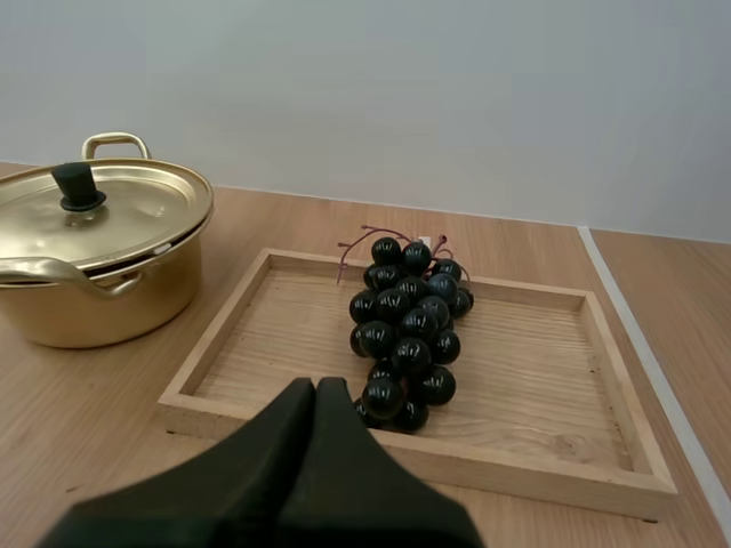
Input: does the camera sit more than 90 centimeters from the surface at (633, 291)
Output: No
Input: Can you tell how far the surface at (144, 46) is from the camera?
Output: 42.6 centimeters
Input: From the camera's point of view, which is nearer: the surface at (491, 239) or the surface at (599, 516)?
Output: The surface at (599, 516)
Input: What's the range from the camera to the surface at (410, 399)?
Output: 23.4 centimeters
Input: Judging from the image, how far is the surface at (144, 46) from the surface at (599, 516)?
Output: 52.2 centimeters
